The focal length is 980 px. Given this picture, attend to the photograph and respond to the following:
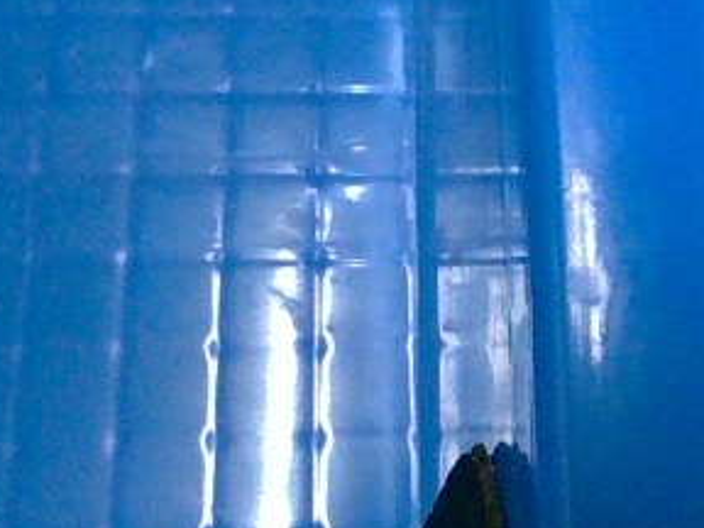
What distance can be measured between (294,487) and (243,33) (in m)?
0.113

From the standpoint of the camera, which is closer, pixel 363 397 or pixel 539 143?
pixel 539 143

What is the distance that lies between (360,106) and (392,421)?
0.262 ft

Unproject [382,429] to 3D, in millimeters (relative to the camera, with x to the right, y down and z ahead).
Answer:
(7, 37, 220)

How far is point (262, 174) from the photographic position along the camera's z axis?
24.3 cm

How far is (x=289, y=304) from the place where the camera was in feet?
0.760

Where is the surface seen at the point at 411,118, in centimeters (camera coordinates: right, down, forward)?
(1.6, -3.7, 24.9)

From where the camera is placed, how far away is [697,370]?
0.221ft

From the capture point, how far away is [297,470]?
0.715 feet

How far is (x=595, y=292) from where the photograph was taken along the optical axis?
0.069 metres

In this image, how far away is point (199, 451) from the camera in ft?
0.723

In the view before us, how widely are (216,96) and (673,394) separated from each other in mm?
196

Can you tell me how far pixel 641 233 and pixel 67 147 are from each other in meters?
0.198

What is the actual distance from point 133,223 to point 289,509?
76 mm

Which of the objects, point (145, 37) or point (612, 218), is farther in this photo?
point (145, 37)

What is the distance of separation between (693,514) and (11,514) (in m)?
0.185

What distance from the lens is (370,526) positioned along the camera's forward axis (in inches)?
8.39

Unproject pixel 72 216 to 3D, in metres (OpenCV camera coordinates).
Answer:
(-0.064, -0.011, 0.240)

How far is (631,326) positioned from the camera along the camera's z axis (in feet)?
0.224

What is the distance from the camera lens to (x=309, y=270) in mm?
235
